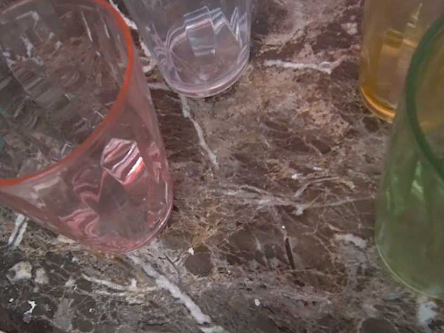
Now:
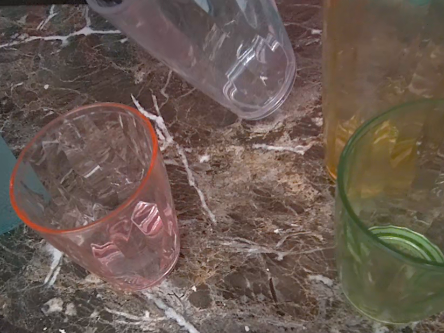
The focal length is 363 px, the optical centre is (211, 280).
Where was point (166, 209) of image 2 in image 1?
[150, 148]
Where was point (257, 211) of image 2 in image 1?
[270, 150]
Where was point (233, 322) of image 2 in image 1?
[240, 294]
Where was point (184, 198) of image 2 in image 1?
[177, 133]
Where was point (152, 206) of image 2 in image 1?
[130, 145]
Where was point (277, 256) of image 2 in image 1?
[296, 210]
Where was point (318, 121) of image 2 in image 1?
[350, 27]
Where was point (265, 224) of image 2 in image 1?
[280, 168]
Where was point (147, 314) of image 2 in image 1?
[133, 283]
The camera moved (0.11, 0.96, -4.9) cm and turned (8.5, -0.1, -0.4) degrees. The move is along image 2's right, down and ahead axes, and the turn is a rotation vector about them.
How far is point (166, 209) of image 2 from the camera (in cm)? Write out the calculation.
Same point in image 1: (150, 148)
Lens distortion: small, but non-square pixels can throw off triangulation
Depth by eye ≈ 21.1 cm
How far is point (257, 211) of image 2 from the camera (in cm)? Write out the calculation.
Same point in image 1: (270, 150)
Lens distortion: small, but non-square pixels can throw off triangulation
Depth by eye ≈ 27.0 cm
